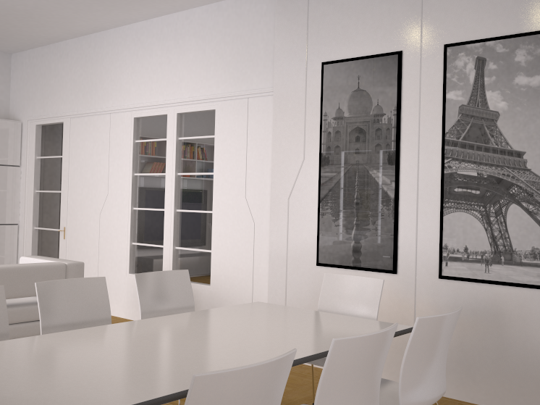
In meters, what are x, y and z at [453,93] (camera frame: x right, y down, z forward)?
(1.38, -0.82, 4.81)

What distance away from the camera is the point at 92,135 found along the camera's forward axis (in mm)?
8096

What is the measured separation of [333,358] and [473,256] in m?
2.62

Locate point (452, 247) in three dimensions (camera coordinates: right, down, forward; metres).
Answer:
(1.36, 0.33, 4.80)

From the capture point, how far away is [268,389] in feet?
6.90

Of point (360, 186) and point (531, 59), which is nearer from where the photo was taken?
point (531, 59)

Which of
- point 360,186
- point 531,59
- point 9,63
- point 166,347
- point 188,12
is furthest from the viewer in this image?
point 9,63

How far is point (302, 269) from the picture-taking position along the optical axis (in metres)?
5.71

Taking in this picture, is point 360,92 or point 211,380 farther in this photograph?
point 360,92

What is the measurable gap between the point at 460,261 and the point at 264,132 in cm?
236

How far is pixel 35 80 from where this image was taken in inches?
355

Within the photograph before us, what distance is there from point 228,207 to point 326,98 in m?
1.66

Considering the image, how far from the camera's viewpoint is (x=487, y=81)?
4639mm

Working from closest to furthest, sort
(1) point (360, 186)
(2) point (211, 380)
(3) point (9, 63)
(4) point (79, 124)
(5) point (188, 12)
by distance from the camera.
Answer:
1. (2) point (211, 380)
2. (1) point (360, 186)
3. (5) point (188, 12)
4. (4) point (79, 124)
5. (3) point (9, 63)

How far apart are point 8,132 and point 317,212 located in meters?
5.46

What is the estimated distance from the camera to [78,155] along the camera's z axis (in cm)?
828

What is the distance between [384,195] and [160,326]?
7.71 ft

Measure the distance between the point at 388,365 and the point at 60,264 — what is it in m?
2.85

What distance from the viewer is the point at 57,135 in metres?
9.47

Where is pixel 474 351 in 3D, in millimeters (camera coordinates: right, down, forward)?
(1488, 1079, 4696)

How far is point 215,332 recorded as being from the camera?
3.41 m

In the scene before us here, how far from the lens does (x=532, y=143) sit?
4431 millimetres

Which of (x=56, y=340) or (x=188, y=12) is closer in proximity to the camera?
(x=56, y=340)
